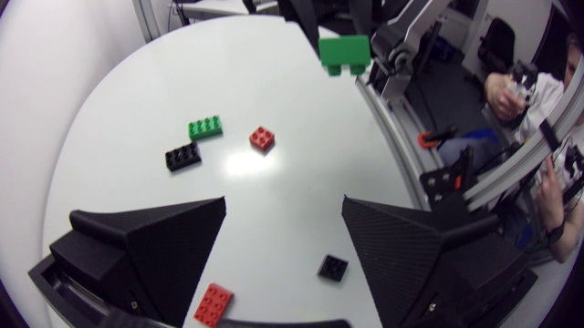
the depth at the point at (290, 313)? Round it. around 8 in
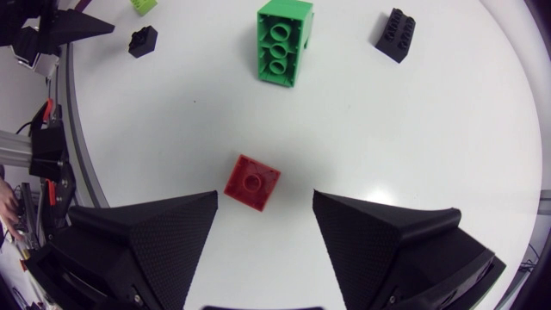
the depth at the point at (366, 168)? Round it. around 6 in
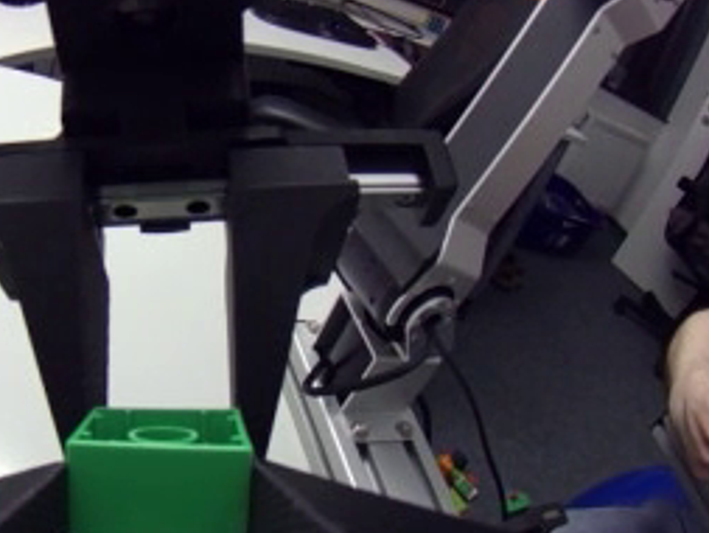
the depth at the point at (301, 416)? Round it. around 18 in
